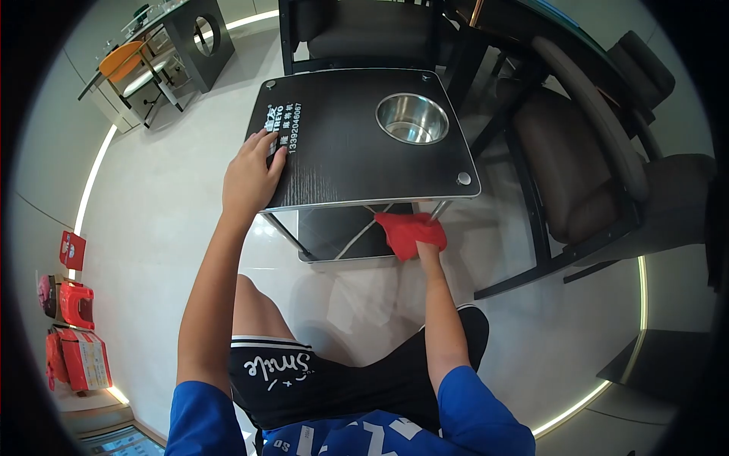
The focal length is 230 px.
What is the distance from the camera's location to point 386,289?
79.3 cm

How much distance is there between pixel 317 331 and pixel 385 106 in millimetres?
703

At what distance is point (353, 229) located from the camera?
0.766 metres

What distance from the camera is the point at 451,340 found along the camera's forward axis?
404 mm

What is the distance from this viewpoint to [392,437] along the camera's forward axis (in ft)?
0.853

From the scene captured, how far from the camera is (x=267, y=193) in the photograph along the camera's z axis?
0.992 ft

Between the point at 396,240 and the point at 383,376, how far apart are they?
0.369m

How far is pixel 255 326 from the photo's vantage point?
16.17 inches

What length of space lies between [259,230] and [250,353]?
22.16 inches

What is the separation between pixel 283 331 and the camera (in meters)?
0.482

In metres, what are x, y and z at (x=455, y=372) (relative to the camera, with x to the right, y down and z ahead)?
(0.146, 0.238, 0.324)

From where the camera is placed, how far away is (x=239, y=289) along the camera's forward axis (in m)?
0.437

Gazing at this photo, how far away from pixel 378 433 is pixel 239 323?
33.4 cm

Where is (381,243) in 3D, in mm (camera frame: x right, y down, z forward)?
(41, 35, 744)

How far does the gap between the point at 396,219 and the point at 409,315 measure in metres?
0.367

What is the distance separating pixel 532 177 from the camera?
0.466 meters

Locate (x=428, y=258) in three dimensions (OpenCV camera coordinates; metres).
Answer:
(0.142, 0.062, 0.542)

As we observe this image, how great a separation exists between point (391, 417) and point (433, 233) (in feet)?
1.383
